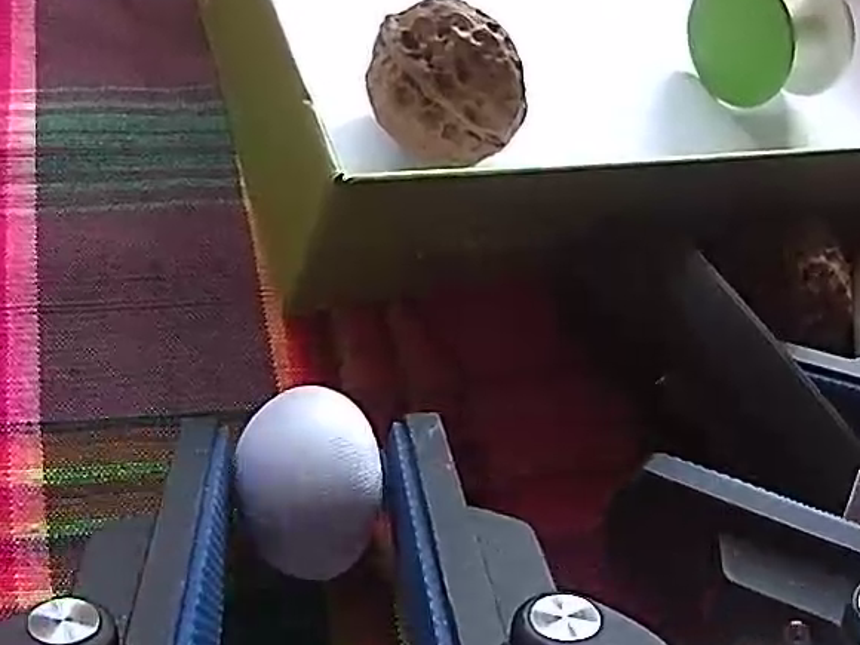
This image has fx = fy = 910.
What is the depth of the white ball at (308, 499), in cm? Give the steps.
Actual span ≈ 2.5 cm
Edges: (308, 386), (308, 579)
Span in the image = 579 − 386 = 193 px
Depth = focal length × actual span ÷ span in the image = 910 × 2.5 ÷ 193 = 11.8 cm
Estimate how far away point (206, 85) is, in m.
0.176
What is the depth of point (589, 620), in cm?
7.6
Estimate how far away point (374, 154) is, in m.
0.170
